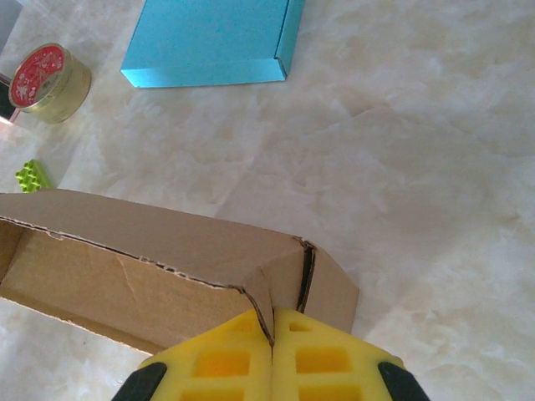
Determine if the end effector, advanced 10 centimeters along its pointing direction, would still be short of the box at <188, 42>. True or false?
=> true
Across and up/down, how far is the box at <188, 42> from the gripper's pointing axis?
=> 0.083 meters left and 0.076 meters up
